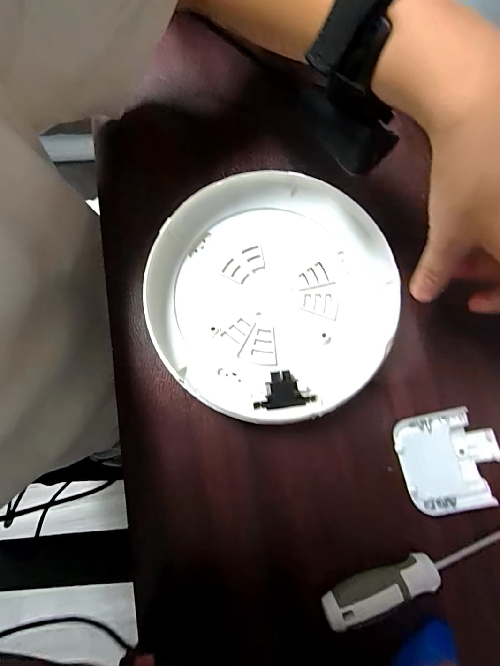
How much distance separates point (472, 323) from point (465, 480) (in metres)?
0.131

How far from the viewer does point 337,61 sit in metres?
0.167

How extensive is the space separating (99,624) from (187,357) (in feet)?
0.813

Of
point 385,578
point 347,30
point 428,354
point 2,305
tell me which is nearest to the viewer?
point 347,30

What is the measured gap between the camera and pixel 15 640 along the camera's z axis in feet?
0.996

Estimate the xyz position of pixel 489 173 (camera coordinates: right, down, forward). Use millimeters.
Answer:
(112, -77, 161)

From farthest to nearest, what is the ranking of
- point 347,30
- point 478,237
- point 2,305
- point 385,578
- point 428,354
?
point 428,354 > point 385,578 > point 2,305 > point 478,237 > point 347,30

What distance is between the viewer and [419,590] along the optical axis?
0.888 ft

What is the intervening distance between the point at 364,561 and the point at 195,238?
301 mm

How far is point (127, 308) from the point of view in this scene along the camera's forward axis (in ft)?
0.980

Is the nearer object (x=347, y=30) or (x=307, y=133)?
(x=347, y=30)

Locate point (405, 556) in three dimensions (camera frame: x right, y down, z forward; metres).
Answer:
(0.120, 0.173, 0.288)

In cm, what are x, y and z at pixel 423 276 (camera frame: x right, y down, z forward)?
(11.4, -4.0, 23.0)

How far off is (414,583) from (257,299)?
0.802 ft

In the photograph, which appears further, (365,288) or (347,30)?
(365,288)

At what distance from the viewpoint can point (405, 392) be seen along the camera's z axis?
1.010 feet

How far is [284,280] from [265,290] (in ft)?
0.063

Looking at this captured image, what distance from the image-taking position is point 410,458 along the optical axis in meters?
0.293

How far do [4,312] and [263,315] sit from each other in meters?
0.195

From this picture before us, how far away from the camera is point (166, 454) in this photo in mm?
312

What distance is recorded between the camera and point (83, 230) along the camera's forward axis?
0.320 metres

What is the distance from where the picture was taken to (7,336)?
224 millimetres

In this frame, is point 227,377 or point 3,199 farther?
point 227,377
